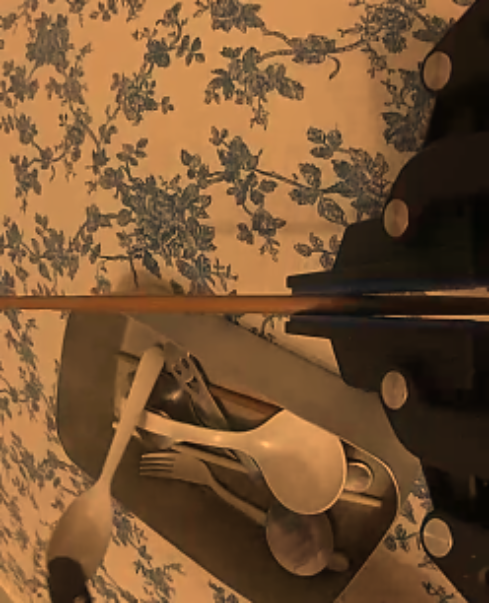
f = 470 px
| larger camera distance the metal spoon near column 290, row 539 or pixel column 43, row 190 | pixel column 43, row 190 |
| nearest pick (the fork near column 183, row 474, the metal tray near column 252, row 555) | metal tray |
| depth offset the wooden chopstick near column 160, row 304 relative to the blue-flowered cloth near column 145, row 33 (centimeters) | -12.5 |
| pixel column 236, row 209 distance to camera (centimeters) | 25.9 |
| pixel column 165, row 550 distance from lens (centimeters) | 33.6 |
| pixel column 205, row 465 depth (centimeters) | 29.6 |
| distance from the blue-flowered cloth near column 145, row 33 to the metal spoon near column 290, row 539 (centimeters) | 32.7 |
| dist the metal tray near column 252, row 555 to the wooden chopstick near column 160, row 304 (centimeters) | 19.1 |
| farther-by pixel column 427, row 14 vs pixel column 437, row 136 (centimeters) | 11.5 |
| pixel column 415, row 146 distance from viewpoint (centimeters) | 20.3 |
